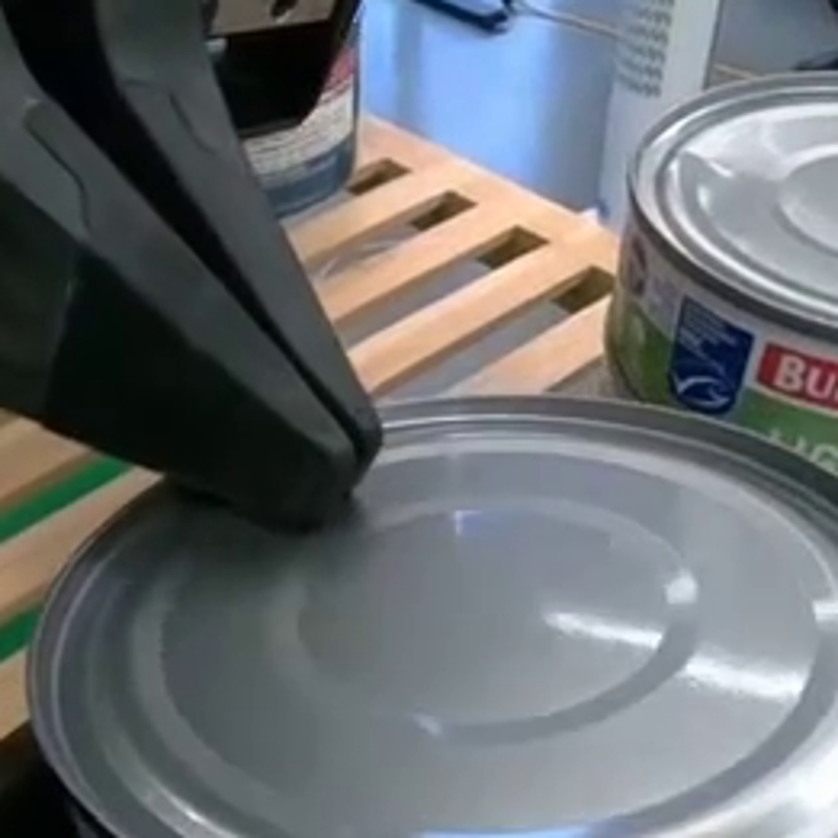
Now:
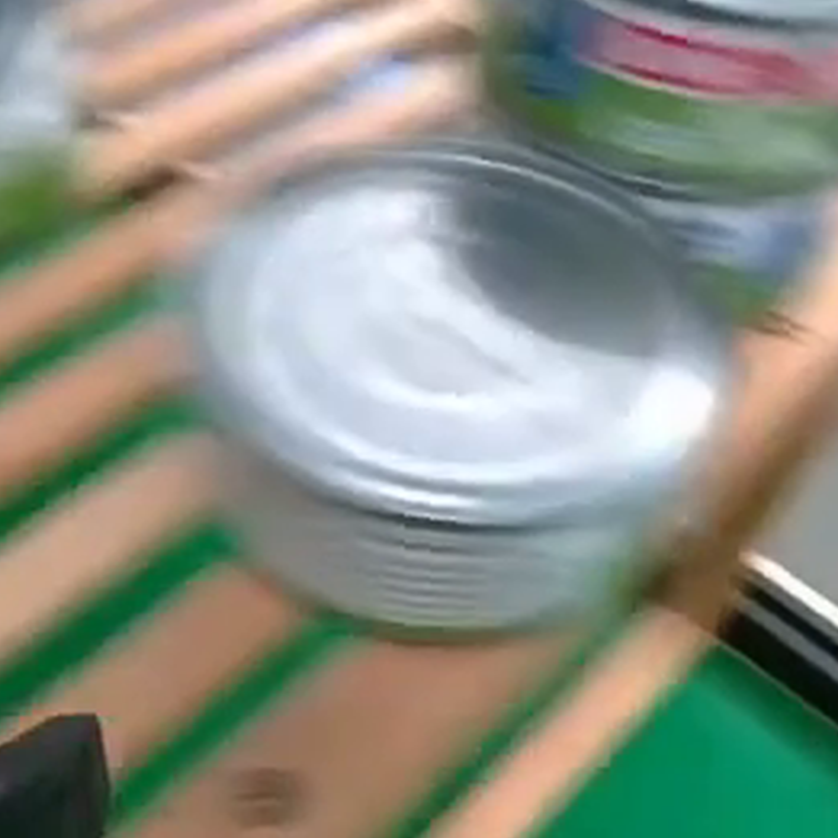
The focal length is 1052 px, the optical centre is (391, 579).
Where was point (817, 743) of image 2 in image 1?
out of view
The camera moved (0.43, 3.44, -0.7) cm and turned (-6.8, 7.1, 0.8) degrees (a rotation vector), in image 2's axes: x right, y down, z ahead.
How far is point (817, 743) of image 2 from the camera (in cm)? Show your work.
Match in image 1: out of view, so can't triangulate
Depth by eye ≈ 35.4 cm
